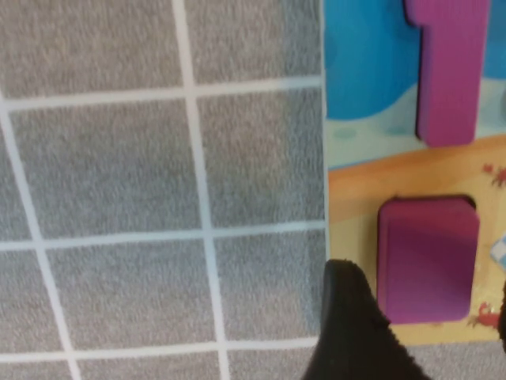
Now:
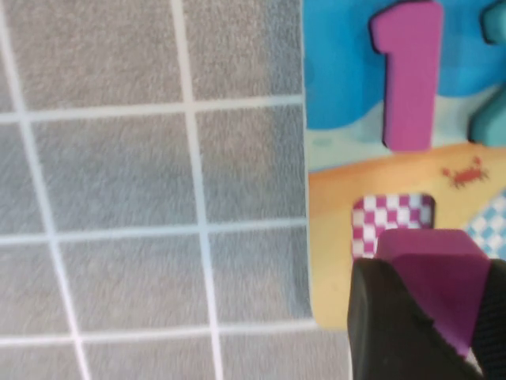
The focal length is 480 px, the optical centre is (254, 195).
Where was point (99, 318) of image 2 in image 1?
[93, 333]
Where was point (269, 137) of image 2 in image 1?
[283, 127]
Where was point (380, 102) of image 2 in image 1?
[414, 85]
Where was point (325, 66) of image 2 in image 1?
[348, 41]
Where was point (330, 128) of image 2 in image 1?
[354, 116]
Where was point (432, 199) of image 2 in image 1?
[472, 201]
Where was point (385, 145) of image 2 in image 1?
[418, 137]
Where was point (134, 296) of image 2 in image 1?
[132, 308]
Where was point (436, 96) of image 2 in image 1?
[482, 78]
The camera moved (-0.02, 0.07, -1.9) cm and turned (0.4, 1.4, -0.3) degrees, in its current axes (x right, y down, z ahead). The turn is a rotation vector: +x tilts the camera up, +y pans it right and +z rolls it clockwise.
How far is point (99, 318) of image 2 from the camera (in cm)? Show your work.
In image 1: (93, 333)
Lens distortion: small
Corrected for the turn = (93, 333) rotated by (-0.4, -1.4, 0.3) degrees = (79, 337)
Disparity in x = 79 - 99 = -20 px
Pixels from centre = 79 - 254 = -175 px
Depth = (focal length × move right - pixels from centre × move ahead) / disparity = (480 × (-0.02) - (-175) × (-1.9)) / (-20) = (-9.6 - 332.5) / (-20) = -342.1 / (-20) = 17.1 cm
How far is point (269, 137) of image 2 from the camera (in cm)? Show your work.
In image 1: (283, 127)
Lens distortion: small
Corrected for the turn = (283, 127) rotated by (-0.4, -1.4, 0.3) degrees = (272, 131)
Disparity in y = 131 - 137 = -6 px, too small to triangulate
Depth ≈ 14.2 cm
